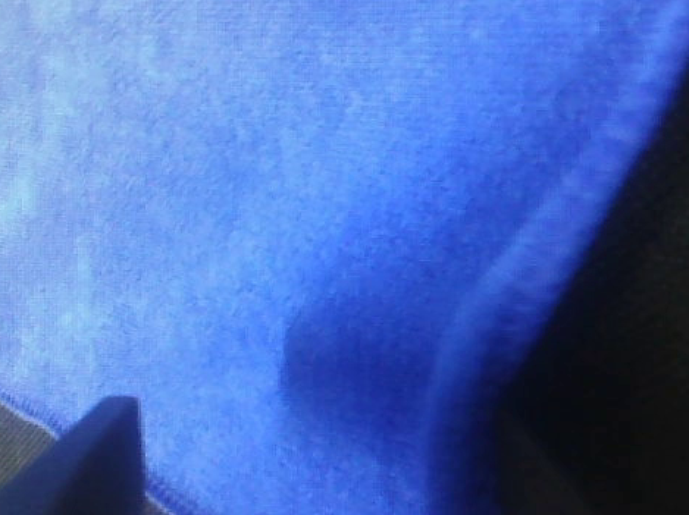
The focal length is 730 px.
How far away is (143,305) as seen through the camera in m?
0.15

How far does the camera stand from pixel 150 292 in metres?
0.15

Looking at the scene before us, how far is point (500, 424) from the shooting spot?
10.7 centimetres

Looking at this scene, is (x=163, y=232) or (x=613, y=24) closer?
(x=613, y=24)

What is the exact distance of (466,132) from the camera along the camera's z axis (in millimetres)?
107

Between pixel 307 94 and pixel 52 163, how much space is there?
7.3 centimetres

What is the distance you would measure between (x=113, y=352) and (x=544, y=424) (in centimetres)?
9.8

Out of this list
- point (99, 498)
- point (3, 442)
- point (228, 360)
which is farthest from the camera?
point (3, 442)

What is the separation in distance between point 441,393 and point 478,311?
0.60 inches

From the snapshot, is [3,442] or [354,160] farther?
[3,442]

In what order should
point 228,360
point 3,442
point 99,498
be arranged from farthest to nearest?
point 3,442 → point 228,360 → point 99,498

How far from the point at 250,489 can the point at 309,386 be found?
0.090ft

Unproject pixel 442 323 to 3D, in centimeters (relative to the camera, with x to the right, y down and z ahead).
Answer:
(1.5, 1.0, 11.5)

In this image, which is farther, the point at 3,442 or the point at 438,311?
the point at 3,442

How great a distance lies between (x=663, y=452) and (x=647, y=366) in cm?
1.2

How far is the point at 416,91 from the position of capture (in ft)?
0.36

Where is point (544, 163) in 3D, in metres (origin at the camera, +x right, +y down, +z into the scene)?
(0.027, -0.013, 0.102)

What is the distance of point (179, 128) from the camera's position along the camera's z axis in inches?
5.48

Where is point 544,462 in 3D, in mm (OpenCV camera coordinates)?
(25, 25, 93)

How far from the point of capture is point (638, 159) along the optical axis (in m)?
0.10

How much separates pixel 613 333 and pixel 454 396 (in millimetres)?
25

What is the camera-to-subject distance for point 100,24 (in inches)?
5.72

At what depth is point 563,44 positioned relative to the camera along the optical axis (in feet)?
0.32
